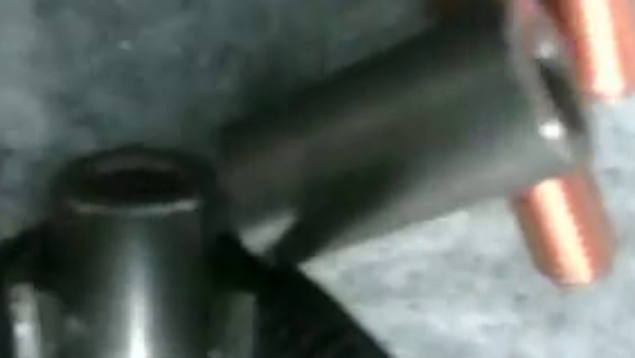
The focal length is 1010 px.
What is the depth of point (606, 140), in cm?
11.2
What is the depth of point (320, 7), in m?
0.105
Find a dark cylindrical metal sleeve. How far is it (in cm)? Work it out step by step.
Pixel: (131, 233)
Edge pixels: (64, 324), (212, 324)
Span in pixels = 212 - 64 = 148 px
Actual span ~ 1.6 cm
Distance = focal length * actual span / span in pixels = 1010 * 1.6 / 148 = 10.9 cm
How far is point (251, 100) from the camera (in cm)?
10.9
